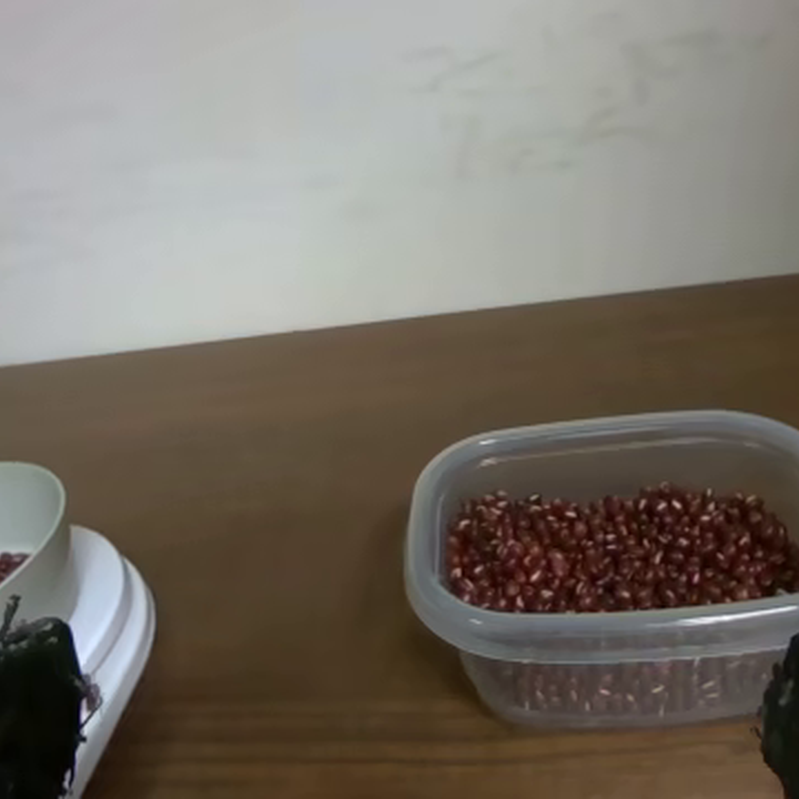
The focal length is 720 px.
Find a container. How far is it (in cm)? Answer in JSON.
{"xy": [646, 666], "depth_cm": 23.3}
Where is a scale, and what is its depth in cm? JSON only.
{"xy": [114, 613], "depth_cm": 30.5}
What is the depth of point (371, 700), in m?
0.29
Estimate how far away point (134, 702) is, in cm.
30.9
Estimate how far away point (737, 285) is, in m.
0.60
